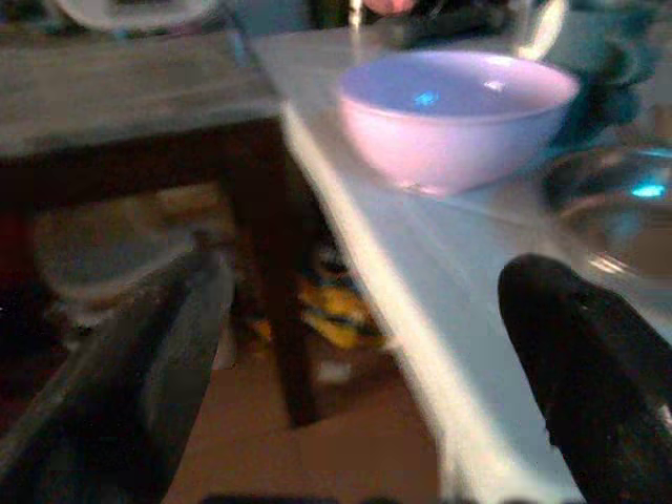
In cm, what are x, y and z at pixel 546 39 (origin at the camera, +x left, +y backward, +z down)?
(-13.7, -28.0, -13.9)

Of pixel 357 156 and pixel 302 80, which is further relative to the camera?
pixel 302 80

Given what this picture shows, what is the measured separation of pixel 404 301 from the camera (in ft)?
0.677

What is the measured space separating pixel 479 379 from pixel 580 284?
3.69 inches

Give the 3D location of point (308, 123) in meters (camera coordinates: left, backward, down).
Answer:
(0.028, -0.376, -0.111)

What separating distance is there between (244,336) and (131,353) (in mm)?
977

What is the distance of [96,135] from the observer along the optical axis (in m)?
0.393

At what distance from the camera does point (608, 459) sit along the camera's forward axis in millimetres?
64

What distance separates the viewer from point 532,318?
85 millimetres

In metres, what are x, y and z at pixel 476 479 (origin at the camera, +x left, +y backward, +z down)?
(-0.052, -0.161, 0.088)

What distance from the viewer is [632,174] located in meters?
0.251

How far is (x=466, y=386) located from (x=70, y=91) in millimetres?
516

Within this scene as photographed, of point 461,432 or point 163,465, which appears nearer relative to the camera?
point 163,465

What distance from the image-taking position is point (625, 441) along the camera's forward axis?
6.1cm

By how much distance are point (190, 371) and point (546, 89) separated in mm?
274

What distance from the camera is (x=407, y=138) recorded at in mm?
231

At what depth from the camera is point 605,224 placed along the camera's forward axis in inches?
9.12

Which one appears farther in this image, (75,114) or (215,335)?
(75,114)

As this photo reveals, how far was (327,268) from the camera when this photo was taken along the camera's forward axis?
916 mm

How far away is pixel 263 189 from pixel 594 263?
1.218ft

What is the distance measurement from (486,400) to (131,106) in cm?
42.9

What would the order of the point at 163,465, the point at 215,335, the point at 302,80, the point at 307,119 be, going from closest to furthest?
the point at 163,465 → the point at 215,335 → the point at 307,119 → the point at 302,80

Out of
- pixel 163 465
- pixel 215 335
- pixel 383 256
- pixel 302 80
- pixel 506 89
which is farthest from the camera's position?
pixel 302 80
